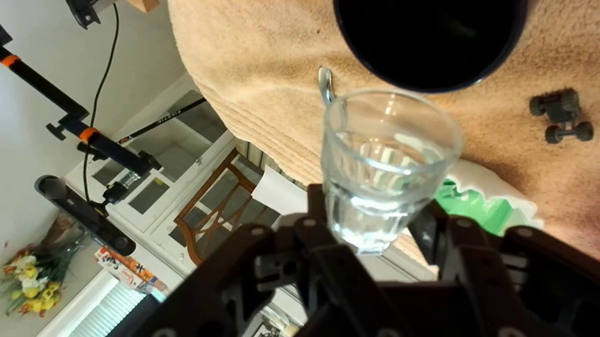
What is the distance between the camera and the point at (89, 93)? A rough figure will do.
About 7 ft

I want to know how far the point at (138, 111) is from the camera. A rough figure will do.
About 9 ft

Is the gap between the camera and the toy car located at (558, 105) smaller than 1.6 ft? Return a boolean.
True

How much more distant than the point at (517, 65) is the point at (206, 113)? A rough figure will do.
About 9 ft

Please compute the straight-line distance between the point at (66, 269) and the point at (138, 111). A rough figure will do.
About 4 ft

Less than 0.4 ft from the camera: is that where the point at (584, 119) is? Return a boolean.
False

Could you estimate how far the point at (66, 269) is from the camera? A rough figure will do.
About 9 ft

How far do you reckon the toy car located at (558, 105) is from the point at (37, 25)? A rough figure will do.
About 6 ft

